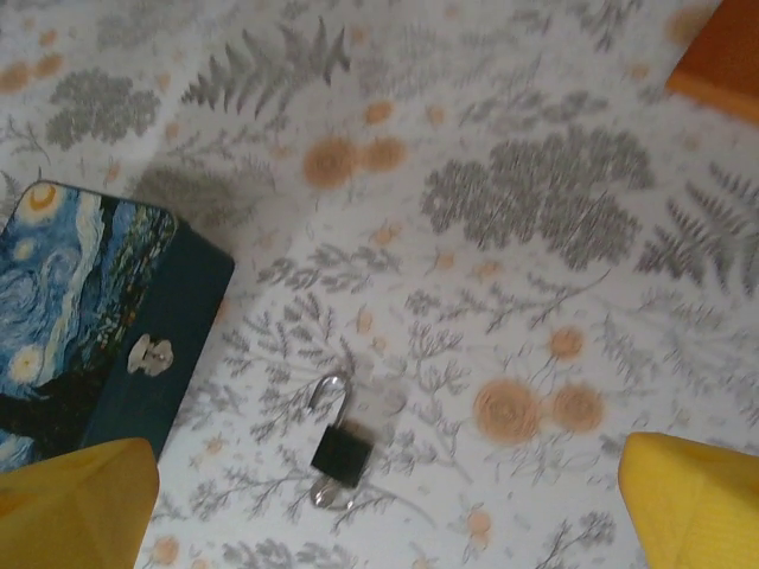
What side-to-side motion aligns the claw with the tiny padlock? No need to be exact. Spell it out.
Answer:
left by one inch
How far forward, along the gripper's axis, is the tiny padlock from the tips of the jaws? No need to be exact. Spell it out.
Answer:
six inches
